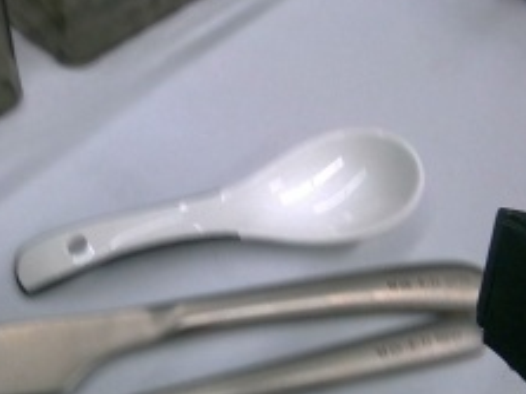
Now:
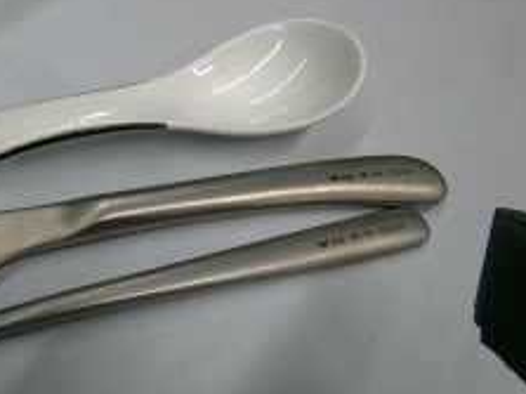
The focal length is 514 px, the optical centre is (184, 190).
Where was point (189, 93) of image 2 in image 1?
[259, 202]
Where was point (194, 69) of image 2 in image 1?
[263, 179]
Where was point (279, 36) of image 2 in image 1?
[340, 147]
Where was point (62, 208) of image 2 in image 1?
[145, 308]
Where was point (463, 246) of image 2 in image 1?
hidden
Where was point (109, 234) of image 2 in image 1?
[189, 338]
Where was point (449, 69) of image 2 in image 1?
[504, 169]
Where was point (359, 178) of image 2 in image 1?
[417, 285]
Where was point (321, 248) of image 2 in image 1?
[381, 356]
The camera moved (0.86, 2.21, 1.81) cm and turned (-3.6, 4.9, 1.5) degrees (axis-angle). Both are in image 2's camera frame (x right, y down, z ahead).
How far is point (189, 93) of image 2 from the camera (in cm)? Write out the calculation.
In image 1: (259, 202)
Lens distortion: small
With the camera's turn undone = (259, 202) rotated by (3.6, -4.9, -1.5) degrees = (214, 168)
Disparity in y = 168 - 93 = 75 px
Pixels from centre = 168 - 190 = -22 px
Depth = (focal length × move down - pixels from centre × move ahead) / disparity = (514 × 2.21 - (-22) × 1.81) / 75 = (1135.94 - (-39.82)) / 75 = 1175.76 / 75 = 15.7 cm
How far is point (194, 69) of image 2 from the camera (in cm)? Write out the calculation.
In image 1: (263, 179)
Lens distortion: small
With the camera's turn undone = (263, 179) rotated by (3.6, -4.9, -1.5) degrees = (218, 145)
Disparity in y = 145 - 69 = 76 px
Pixels from centre = 145 - 190 = -45 px
Depth = (focal length × move down - pixels from centre × move ahead) / disparity = (514 × 2.21 - (-45) × 1.81) / 76 = (1135.94 - (-81.45)) / 76 = 1217.39 / 76 = 16.0 cm
